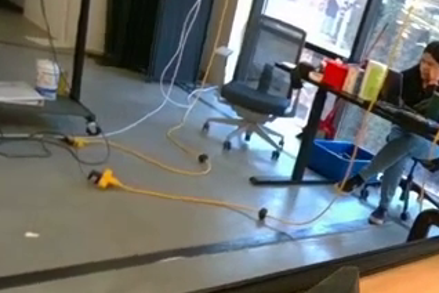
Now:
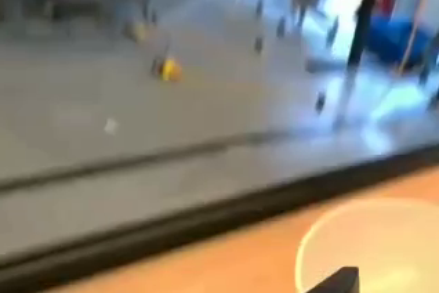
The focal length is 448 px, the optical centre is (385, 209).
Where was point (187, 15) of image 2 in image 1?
[131, 131]
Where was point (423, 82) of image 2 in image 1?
[364, 197]
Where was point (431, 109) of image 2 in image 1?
[371, 223]
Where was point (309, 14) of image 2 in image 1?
[256, 133]
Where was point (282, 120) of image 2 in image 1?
[221, 232]
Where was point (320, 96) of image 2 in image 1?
[262, 209]
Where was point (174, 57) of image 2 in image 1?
[113, 169]
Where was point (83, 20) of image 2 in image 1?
[19, 130]
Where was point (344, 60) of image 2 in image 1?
[288, 176]
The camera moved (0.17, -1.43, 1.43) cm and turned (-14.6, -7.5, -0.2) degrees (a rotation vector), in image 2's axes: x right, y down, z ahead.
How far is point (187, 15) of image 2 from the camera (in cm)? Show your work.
Same point in image 1: (131, 131)
Lens distortion: small
Without the rotation = (131, 131) rotated by (14.6, 7.5, 0.2) degrees = (188, 14)
Disparity in x = 188 - 187 = 1 px, too small to triangulate
Estimated depth ≈ 298.4 cm
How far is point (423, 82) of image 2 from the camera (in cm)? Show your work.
Same point in image 1: (364, 197)
Lens distortion: small
Without the rotation = (364, 197) rotated by (14.6, 7.5, 0.2) degrees = (424, 79)
Disparity in y = 79 - 82 = -3 px, too small to triangulate
Estimated depth ≈ 330.1 cm
